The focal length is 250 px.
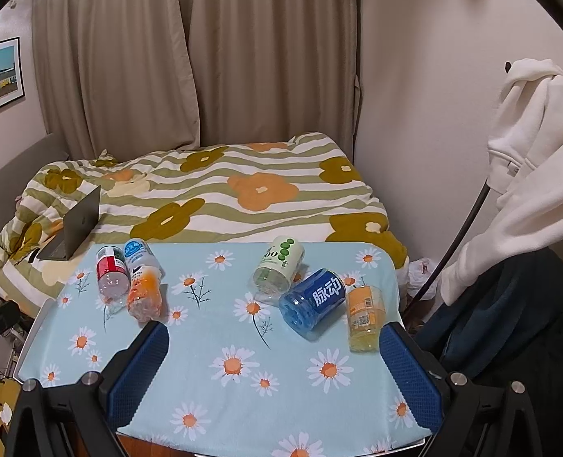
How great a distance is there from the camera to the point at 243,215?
2.955 feet

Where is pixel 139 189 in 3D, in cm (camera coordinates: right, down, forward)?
(-69.3, -20.6, 108.5)

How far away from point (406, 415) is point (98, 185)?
1.46 metres

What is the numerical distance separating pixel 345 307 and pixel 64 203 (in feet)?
4.54

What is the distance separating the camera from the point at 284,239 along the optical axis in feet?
1.42

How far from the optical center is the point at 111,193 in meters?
1.04

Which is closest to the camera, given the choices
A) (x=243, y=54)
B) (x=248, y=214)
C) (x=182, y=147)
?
(x=248, y=214)

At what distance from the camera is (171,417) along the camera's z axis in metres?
0.24

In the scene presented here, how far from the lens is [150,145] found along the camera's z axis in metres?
1.46

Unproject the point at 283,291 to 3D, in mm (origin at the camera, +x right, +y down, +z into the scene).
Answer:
(3, 99, 385)

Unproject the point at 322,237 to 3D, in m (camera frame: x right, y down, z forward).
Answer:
(0.112, 0.022, 0.676)

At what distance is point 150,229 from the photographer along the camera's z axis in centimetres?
85.8

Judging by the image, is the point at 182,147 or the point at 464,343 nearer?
the point at 464,343

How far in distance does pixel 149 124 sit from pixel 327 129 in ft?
3.82

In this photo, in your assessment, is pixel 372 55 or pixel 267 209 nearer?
pixel 267 209

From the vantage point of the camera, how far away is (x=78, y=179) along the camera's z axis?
1.01 metres

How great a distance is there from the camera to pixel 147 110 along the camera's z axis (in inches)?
51.74

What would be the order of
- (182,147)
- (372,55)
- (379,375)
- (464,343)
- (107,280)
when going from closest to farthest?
1. (464,343)
2. (379,375)
3. (107,280)
4. (372,55)
5. (182,147)

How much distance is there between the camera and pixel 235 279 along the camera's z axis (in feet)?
1.44

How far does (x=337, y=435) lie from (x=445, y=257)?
0.46 m

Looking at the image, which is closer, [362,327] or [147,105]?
[362,327]

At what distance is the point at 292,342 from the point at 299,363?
35mm

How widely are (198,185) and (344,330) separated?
0.90 metres
